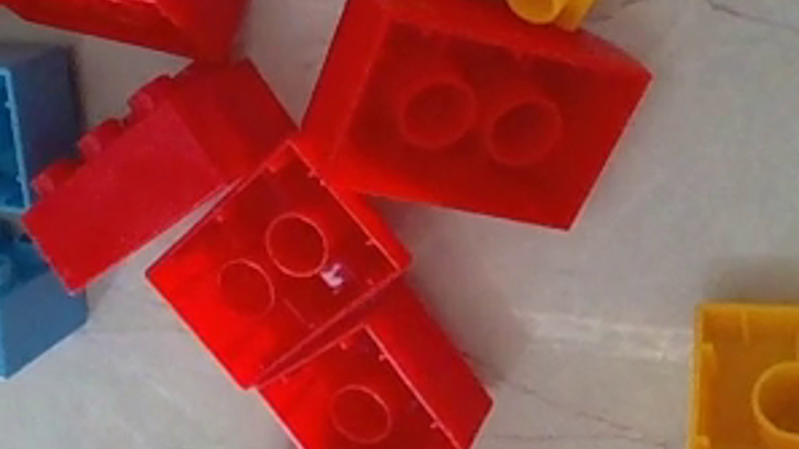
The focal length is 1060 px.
Side to side, the width of the red lego seen at (453,103) is about 3.4 cm.
The maximum extent of the red lego seen at (453,103) is roughly 5.1 cm.
The camera is separated from the red lego seen at (453,103) by 17.3 cm.
